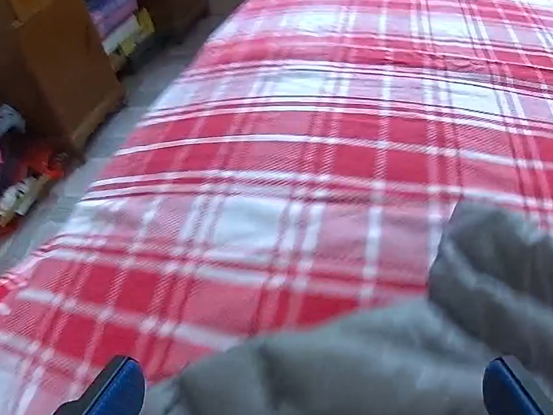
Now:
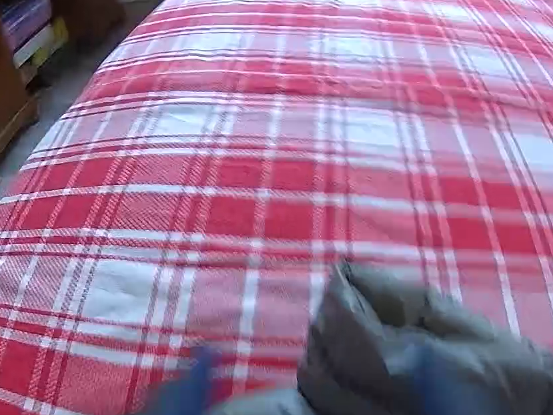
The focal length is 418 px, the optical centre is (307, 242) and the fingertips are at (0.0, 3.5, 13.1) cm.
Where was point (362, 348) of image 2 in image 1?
[490, 261]
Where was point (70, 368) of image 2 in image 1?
[196, 290]
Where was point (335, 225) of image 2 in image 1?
[448, 173]
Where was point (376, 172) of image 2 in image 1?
[481, 132]
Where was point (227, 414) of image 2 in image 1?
[359, 322]
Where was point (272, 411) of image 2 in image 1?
[403, 317]
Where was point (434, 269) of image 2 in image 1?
[536, 214]
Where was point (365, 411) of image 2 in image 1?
[491, 311]
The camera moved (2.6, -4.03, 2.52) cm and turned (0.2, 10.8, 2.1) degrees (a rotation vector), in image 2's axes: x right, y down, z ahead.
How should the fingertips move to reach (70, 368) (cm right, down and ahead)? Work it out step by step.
Same point in image 1: (196, 290)
Lens distortion: too large to triangulate
Depth ~ 20.9 cm
Right of the camera ~ -13.9 cm
Down from the camera ~ 7.4 cm
Offset = (right, down, depth) - fingertips = (-13.9, 7.4, 20.9) - (0.0, 3.5, 13.1) = (-13.9, 3.9, 7.8) cm
Between the fingers? no
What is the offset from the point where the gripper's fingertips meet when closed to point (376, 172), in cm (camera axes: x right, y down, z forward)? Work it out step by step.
Same point in image 1: (481, 132)
Lens distortion: too large to triangulate
Depth ~ 30.9 cm
Right of the camera ~ 5.2 cm
Down from the camera ~ -5.3 cm
Offset = (right, down, depth) - fingertips = (5.2, -5.3, 30.9) - (0.0, 3.5, 13.1) = (5.2, -8.8, 17.8) cm
Between the fingers? no
